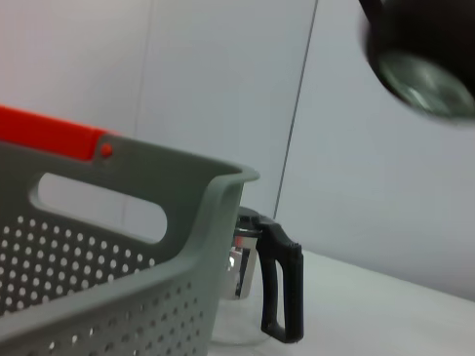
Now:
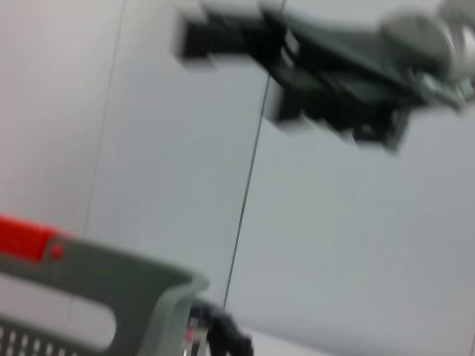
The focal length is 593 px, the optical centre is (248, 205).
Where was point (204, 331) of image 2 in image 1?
[253, 240]
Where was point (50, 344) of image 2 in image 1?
[104, 241]
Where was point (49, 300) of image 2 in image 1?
[102, 211]
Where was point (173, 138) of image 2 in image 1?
[219, 51]
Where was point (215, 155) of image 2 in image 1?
[262, 70]
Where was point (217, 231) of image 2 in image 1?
[265, 150]
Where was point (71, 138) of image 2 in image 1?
[117, 47]
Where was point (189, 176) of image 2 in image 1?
[237, 90]
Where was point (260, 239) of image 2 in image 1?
[309, 158]
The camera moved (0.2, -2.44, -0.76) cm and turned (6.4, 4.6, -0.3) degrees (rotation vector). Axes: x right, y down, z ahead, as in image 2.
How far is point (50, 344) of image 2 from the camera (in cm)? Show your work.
Same point in image 1: (104, 241)
Lens distortion: small
Without the rotation = (104, 241) rotated by (-6.4, -4.6, 0.3) degrees = (50, 309)
Shift in y = 309 - 344 = -35 px
Pixels from centre = 309 - 205 = 104 px
Depth = (focal length * move down - pixels from centre * move ahead) / shift = (593 * (-2.44) - 104 * (-0.76)) / (-35) = (-1446.92 - (-79.04)) / (-35) = -1367.88 / (-35) = 39.1 cm
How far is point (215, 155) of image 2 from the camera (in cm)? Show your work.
Same point in image 1: (262, 70)
Lens distortion: small
Without the rotation = (262, 70) rotated by (-6.4, -4.6, 0.3) degrees = (215, 138)
Shift in y = 138 - 155 = -17 px
Pixels from centre = 138 - 205 = -67 px
Depth = (focal length * move down - pixels from centre * move ahead) / shift = (593 * (-2.44) - (-67) * (-0.76)) / (-17) = (-1446.92 - 50.92) / (-17) = -1497.84 / (-17) = 88.1 cm
